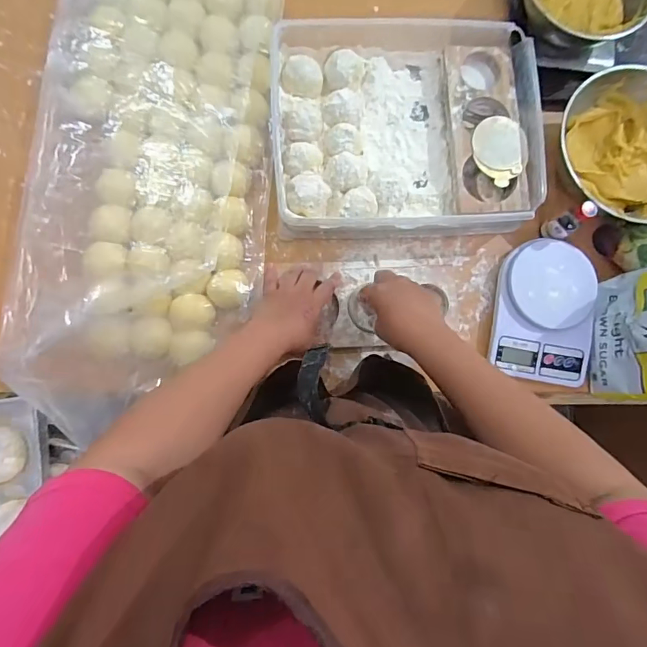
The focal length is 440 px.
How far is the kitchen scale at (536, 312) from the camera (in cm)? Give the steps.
Opposite edges: (543, 237), (543, 382)
Physical size ~ 20.1 cm
Size in pixels = 382 - 237 = 145 px
Distance = focal length * physical size / size in pixels = 440 * 20.1 / 145 = 61.0 cm
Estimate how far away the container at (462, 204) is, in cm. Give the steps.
Opposite edges: (270, 127), (543, 127)
Physical size ~ 38.3 cm
Size in pixels = 543 - 270 = 273 px
Distance = focal length * physical size / size in pixels = 440 * 38.3 / 273 = 61.7 cm
